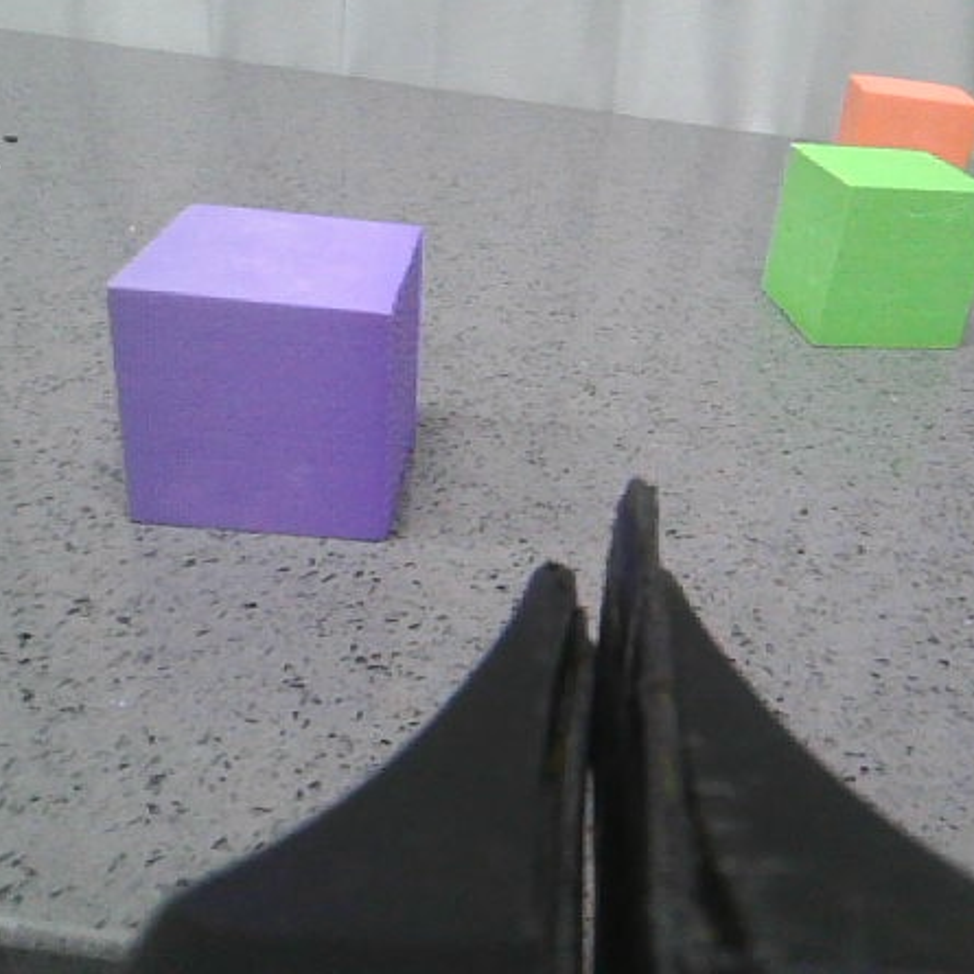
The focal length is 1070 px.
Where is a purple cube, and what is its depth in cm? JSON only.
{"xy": [265, 327], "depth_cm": 23.2}
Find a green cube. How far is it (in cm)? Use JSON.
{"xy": [883, 230], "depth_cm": 38.4}
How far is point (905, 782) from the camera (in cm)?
20.8
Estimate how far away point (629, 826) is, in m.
0.088
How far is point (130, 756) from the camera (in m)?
0.191
